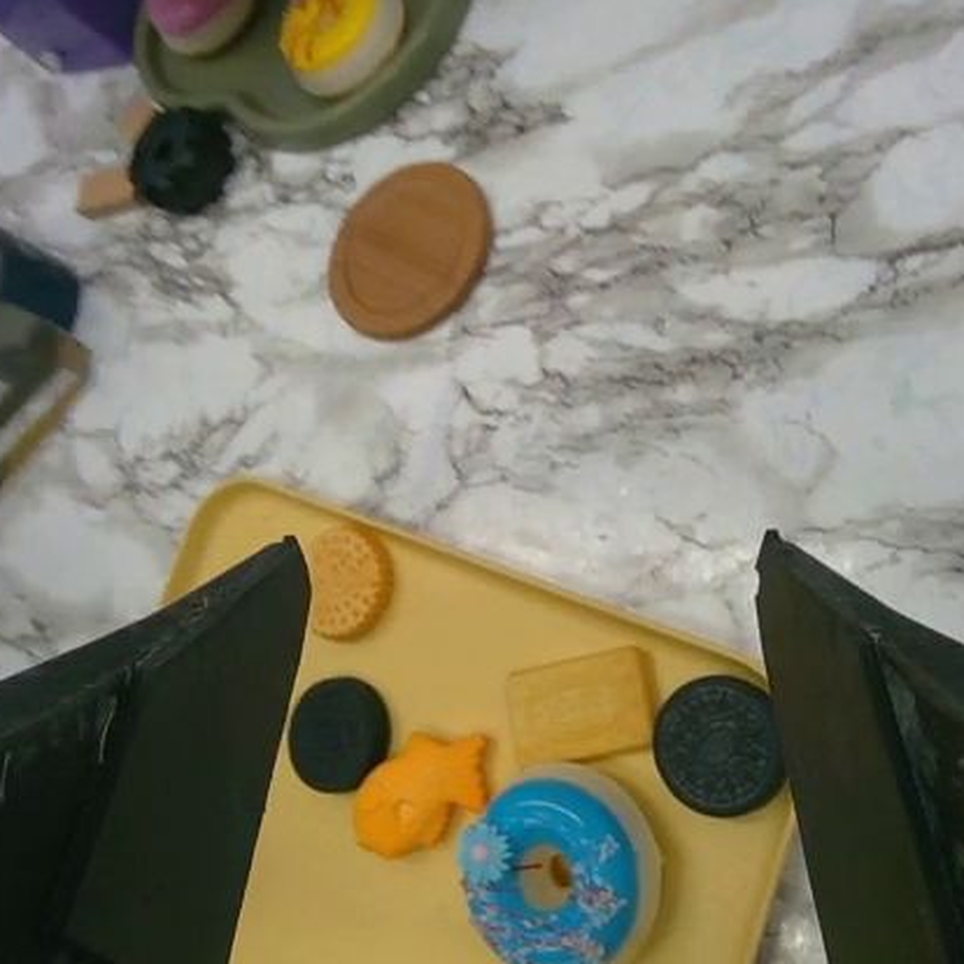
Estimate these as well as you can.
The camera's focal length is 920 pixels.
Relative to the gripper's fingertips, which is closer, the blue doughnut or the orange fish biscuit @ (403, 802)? blue doughnut
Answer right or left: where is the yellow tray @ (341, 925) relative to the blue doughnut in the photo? left
